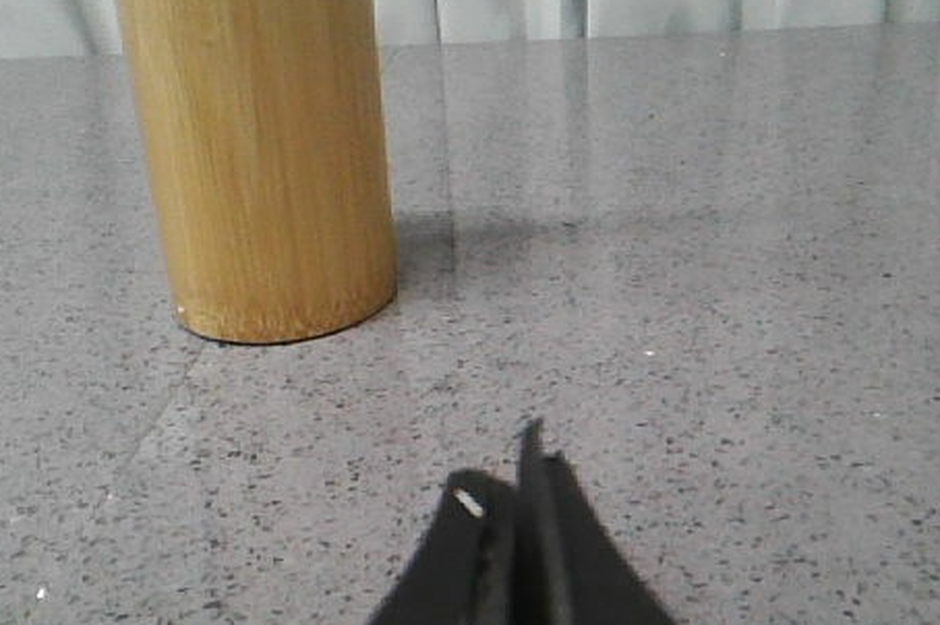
So how far away from us is the cup at pixel 247,9 in this picture? Tell me briefly.
It's roughly 11.8 in from the lens.
pointing at the cup at pixel 247,9: required horizontal and vertical move
Tell me briefly.
Move the gripper 3.0 in left and 1.4 in up.
